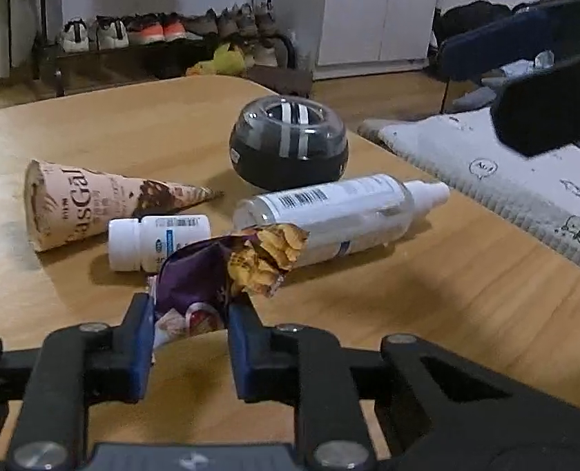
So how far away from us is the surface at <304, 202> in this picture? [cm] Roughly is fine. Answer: 24 cm.
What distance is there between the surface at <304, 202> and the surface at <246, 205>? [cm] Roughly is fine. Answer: 3 cm.
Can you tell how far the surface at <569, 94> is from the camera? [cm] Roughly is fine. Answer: 10 cm.
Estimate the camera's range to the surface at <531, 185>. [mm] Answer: 557 mm.
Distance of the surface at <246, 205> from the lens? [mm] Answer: 241 mm.
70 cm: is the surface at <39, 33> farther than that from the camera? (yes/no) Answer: Yes.
